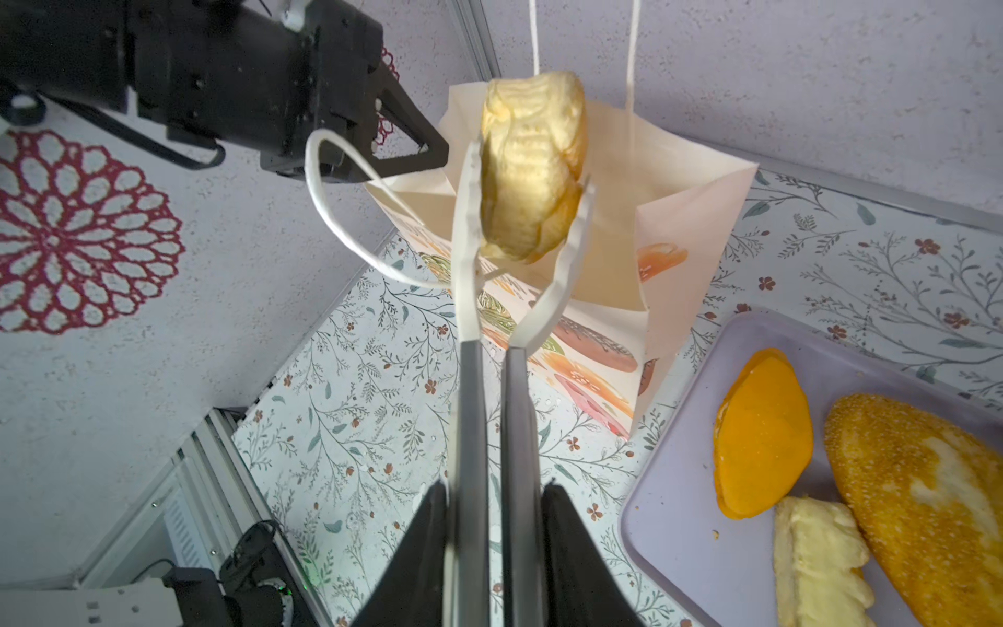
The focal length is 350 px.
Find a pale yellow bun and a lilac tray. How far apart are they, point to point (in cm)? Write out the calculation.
Pale yellow bun: at (534, 131), depth ≈ 13.5 cm
Lilac tray: at (715, 576), depth ≈ 30.5 cm
Gap across the image ≈ 33.3 cm
Depth gap = 30.5 − 13.5 = 17.0 cm
Total distance = √(gap across the image² + depth gap²) = √(33.3² + 17.0²) = 37.4 cm
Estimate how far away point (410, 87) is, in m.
0.589
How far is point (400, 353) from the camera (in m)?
0.503
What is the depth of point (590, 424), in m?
0.388
